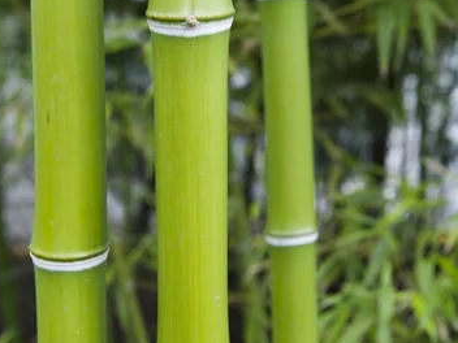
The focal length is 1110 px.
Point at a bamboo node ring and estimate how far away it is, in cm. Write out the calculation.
Location: (190, 27)
Endpoints: (148, 27), (230, 26)
Size in pixels = sqrt((230 - 148)^2 + (27 - 26)^2) = 82 px
Physical size: about 5.1 cm
Distance from the camera = focal length * physical size / size in pixels = 1110 * 5.1 / 82 = 69.0 cm
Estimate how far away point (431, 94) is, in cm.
130.1
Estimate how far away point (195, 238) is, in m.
0.71
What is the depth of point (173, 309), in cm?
72.0
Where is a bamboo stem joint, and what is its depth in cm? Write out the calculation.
Location: (69, 264)
Endpoints: (34, 264), (106, 260)
Size in pixels = sqrt((106 - 34)^2 + (264 - 260)^2) = 72 px
Physical size: about 4.8 cm
Distance from the camera = focal length * physical size / size in pixels = 1110 * 4.8 / 72 = 74.0 cm
